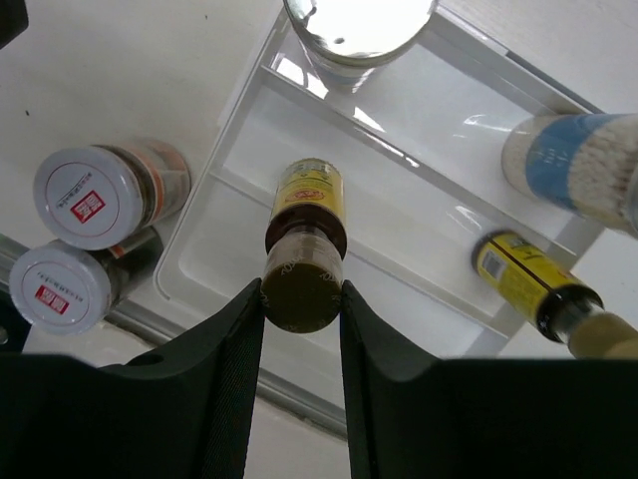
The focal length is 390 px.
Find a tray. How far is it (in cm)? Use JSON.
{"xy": [413, 142], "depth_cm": 29.3}
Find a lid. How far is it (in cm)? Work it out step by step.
Pixel: (90, 204)
Edges: (75, 148), (100, 248)
Apparent span = √((100 − 75)² + (248 − 148)²) = 103 px
Real span ≈ 5.9 cm
Depth = focal length × real span ÷ apparent span = 390 × 5.9 ÷ 103 = 22.3 cm
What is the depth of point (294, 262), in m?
0.127
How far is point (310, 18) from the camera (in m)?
0.138
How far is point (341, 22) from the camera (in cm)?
13.8
